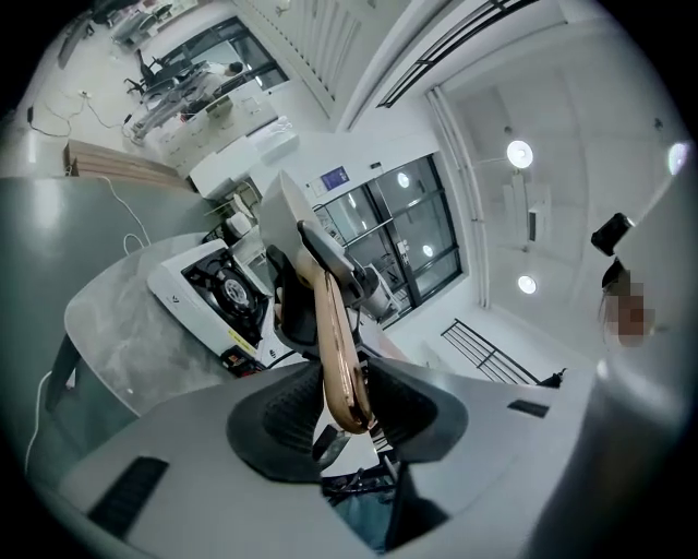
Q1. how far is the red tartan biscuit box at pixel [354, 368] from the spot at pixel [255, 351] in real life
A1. Not in frame.

Q2. Compared with the bare burner, is the spot at pixel [232, 234] farther from the camera?
A2. Yep.

Q3. Quick one: depth of the spot at pixel [344, 234]?
A3. 3.04 m.

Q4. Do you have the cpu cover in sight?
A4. Nope.

